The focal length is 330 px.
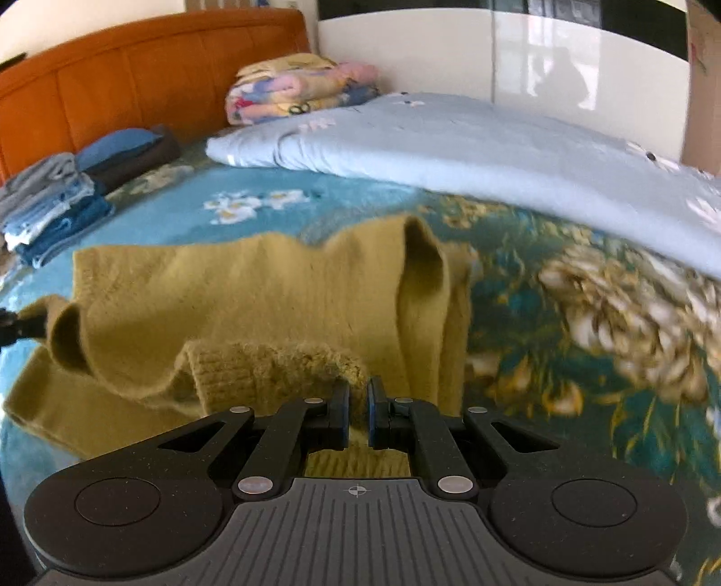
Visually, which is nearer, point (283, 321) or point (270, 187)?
point (283, 321)

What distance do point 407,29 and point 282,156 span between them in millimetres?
1427

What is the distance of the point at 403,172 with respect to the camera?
0.503 meters

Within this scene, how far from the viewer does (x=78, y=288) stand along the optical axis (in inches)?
11.30

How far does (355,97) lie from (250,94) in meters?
0.452

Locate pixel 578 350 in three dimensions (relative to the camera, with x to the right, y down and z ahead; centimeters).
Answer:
(17.7, 3.3, 22.5)

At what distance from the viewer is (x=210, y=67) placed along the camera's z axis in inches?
41.01

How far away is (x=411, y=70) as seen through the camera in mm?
1471

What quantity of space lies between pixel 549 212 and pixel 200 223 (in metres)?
0.527

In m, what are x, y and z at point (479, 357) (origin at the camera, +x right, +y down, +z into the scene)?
(0.089, 0.036, 0.233)

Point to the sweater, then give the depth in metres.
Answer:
(270, 288), 0.272 metres

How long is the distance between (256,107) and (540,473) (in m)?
1.397

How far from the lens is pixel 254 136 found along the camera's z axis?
69.5 cm

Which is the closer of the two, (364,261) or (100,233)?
(364,261)

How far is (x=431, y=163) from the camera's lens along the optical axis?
1.572ft

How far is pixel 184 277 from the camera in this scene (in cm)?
30.3

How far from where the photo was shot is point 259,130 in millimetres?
740

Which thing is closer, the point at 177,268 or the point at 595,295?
the point at 595,295

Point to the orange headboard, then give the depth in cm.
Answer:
[134,67], 78.7 cm
